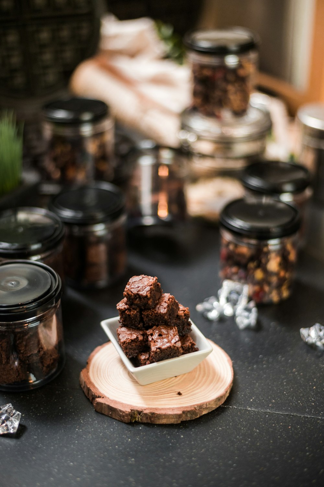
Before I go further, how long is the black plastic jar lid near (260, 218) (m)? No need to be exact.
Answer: 0.09 m.
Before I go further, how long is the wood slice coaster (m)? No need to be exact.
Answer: 0.14 m.
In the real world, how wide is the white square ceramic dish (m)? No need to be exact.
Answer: 0.08 m.
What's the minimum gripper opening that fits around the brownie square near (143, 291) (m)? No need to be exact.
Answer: 0.04 m.
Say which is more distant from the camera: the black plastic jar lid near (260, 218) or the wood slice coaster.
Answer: The black plastic jar lid.
